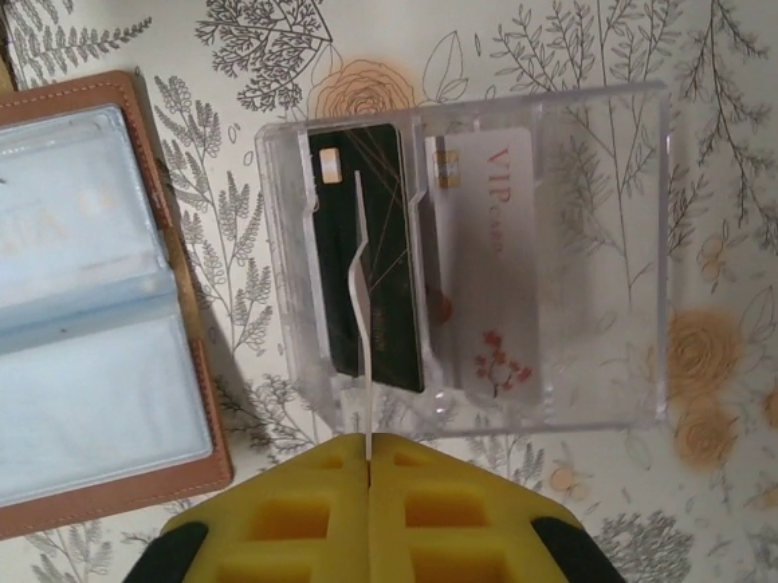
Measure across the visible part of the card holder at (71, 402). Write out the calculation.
True span ≈ 15.5 cm
Edge pixels: (6, 97), (99, 514)
Span in pixels = √((99 − 6)² + (514 − 97)²) = 427 px
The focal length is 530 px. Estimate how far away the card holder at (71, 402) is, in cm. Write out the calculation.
Distance = focal length × true span ÷ span in pixels = 530 × 15.5 ÷ 427 = 19.2 cm
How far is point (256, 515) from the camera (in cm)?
6.8
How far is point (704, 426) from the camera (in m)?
0.234
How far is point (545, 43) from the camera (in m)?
0.195
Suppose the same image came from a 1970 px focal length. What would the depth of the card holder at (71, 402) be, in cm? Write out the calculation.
Distance = focal length × true span ÷ span in pixels = 1970 × 15.5 ÷ 427 = 71.5 cm
